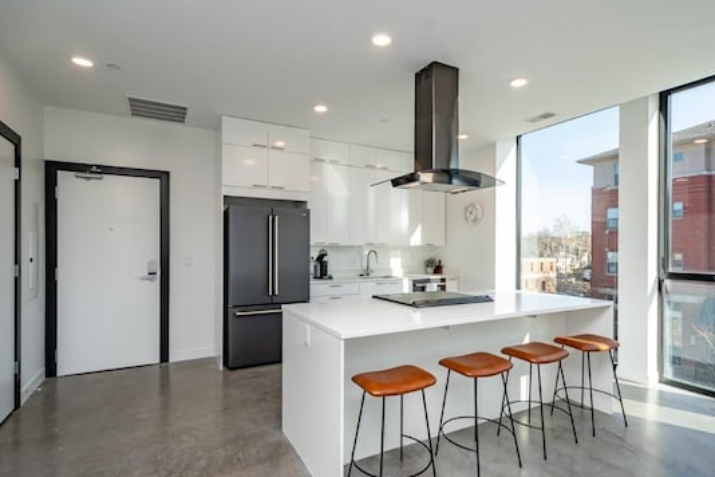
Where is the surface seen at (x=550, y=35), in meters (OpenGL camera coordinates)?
(1.28, 1.33, -2.62)

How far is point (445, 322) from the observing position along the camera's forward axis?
213 centimetres

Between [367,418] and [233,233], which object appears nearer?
[367,418]

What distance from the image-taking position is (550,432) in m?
2.76

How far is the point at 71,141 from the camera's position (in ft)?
14.1

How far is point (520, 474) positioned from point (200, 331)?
12.4ft

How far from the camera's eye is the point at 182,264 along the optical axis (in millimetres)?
4709

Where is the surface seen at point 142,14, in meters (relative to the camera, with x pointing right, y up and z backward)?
(-1.28, 1.34, -2.51)

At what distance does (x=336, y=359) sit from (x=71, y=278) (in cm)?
358

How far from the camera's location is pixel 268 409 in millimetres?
3238

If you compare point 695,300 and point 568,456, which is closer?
point 568,456

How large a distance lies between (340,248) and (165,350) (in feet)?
8.12

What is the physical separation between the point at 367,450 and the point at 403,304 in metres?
0.94

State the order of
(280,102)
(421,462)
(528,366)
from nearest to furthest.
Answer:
(421,462) → (528,366) → (280,102)

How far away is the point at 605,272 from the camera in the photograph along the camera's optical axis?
412cm

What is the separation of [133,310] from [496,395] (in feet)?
12.4

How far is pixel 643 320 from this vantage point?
144 inches

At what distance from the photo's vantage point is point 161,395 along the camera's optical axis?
11.7 ft

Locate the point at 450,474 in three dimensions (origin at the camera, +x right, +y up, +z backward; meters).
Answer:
(0.54, -1.36, -2.26)

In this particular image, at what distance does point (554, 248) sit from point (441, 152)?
105 inches

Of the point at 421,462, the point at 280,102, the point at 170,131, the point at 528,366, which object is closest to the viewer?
the point at 421,462

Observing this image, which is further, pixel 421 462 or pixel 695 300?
pixel 695 300

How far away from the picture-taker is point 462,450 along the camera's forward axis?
2.52 m
